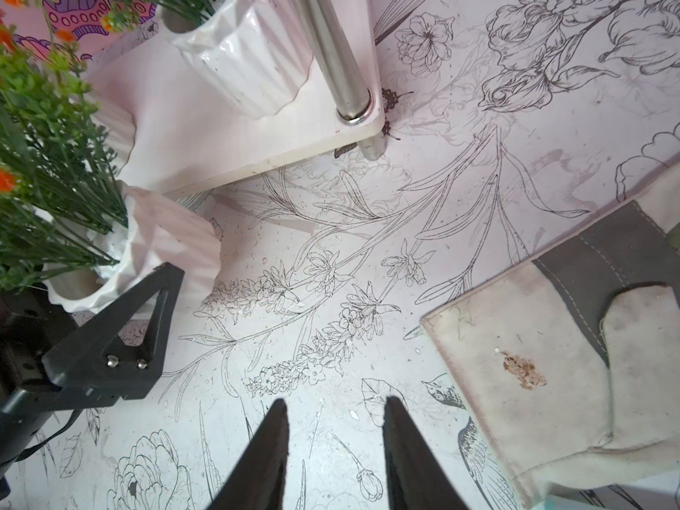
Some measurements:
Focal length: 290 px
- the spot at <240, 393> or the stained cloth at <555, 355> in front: The stained cloth at <555, 355>
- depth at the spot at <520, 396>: 21.0 cm
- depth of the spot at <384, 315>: 25.5 cm
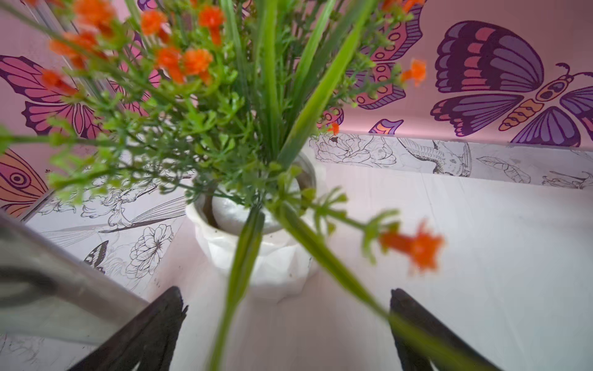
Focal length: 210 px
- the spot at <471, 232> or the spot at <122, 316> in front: The spot at <122, 316>
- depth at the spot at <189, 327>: 14.5 cm
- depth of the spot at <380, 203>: 20.5 cm
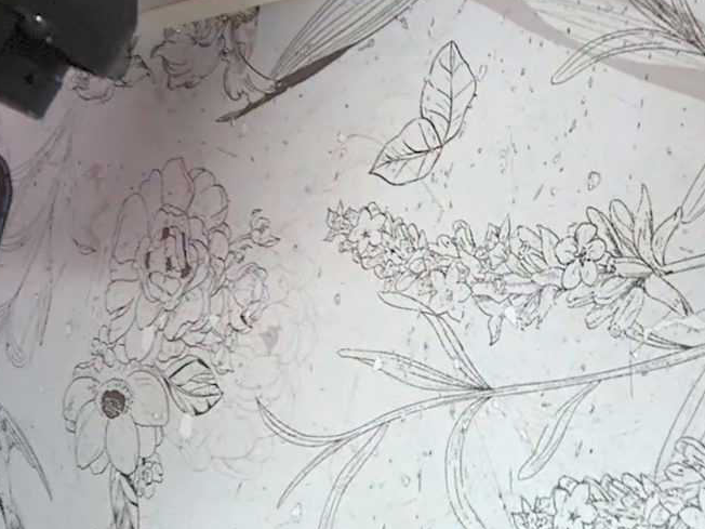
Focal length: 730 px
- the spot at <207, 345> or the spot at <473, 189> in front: The spot at <473, 189>
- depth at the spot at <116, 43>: 24.3 cm
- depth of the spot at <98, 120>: 50.7 cm
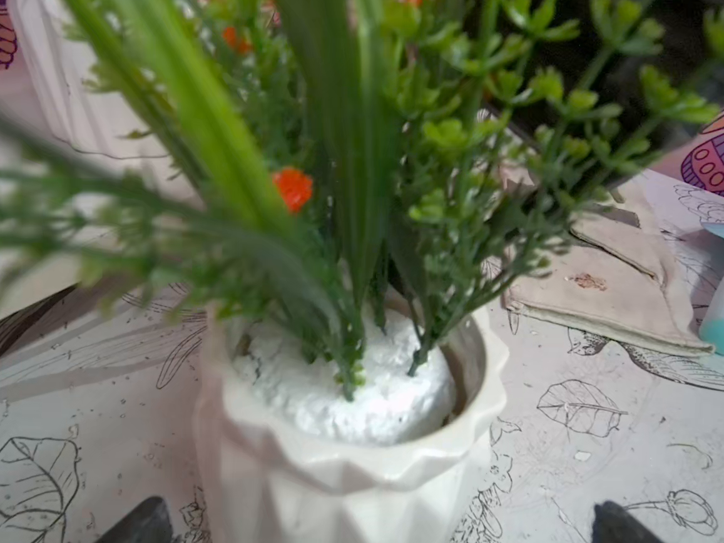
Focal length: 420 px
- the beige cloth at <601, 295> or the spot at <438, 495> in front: The spot at <438, 495>
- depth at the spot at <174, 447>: 18.2 cm
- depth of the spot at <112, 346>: 21.8 cm
